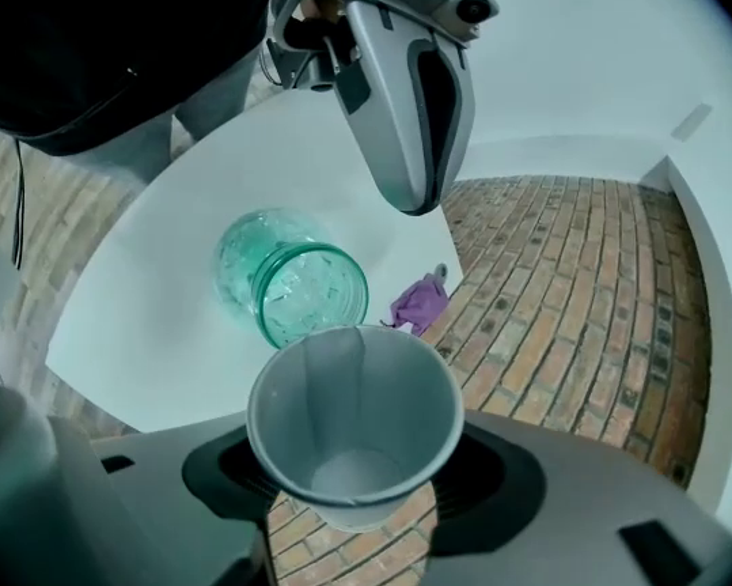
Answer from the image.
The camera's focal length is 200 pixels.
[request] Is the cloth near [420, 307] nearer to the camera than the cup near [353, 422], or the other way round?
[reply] cup
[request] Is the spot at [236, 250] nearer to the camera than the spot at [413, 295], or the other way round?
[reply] spot at [236, 250]
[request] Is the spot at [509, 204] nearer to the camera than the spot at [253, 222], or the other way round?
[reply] spot at [253, 222]
